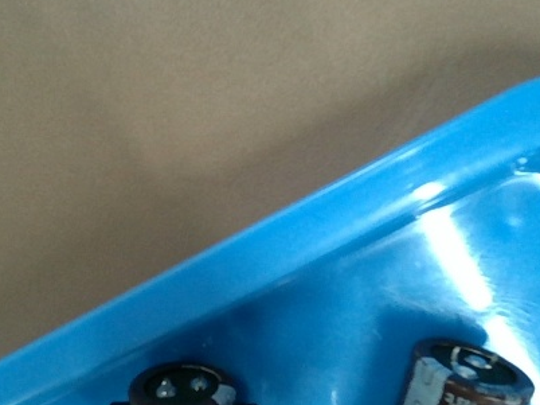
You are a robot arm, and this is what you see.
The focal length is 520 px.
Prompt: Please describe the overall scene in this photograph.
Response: A glossy blue tray or container lies diagonally across the lower right, on or above a plain brown surface. Two dark cylindrical objects, which resemble electronic capacitors, are partly visible inside it at the bottom of the view. Bright reflections appear on the blue surface at the right.

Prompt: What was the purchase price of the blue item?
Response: The photo cannot show that.

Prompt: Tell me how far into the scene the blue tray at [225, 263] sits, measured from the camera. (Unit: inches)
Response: 4.5 in

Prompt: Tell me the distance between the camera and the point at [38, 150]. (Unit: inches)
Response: 5.7 in

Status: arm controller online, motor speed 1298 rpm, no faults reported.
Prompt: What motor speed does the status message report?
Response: 1298 rpm

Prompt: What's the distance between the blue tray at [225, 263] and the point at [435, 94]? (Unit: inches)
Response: 2.8 in

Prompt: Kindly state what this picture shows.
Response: The picture shows part of a shiny blue tray or container holding two dark cylindrical objects, with a plain brown surface beyond it.

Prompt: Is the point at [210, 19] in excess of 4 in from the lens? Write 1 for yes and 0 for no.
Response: 1

